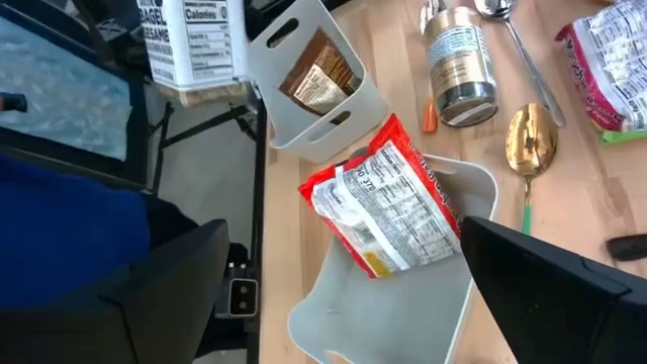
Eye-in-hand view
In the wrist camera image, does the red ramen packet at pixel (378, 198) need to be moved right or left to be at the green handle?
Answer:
Right
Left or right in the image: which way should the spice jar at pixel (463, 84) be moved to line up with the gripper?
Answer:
Left
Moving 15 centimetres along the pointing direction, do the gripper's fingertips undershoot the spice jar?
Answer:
Yep
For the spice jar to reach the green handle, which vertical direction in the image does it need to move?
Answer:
Down
